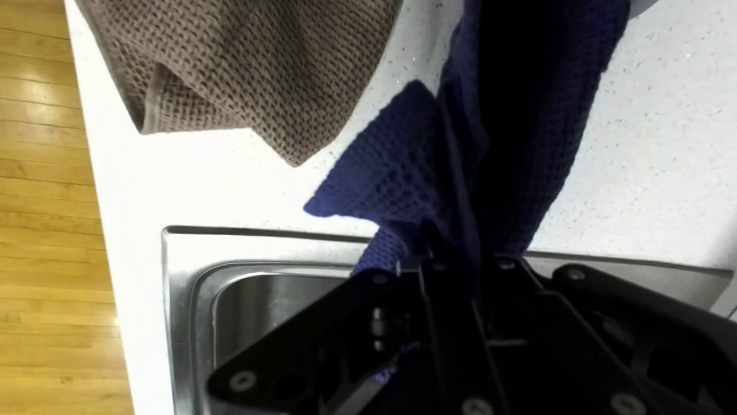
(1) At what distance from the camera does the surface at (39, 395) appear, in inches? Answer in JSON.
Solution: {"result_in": 67.7}
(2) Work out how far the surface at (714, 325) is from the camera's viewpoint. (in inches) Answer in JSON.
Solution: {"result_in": 3.8}
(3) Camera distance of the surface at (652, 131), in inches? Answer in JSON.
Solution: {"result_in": 13.2}
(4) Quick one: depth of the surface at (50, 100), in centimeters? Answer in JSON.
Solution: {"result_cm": 111.9}
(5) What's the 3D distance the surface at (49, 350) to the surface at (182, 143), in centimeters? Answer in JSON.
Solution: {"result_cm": 179.6}
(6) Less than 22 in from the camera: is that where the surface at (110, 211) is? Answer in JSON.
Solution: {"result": true}
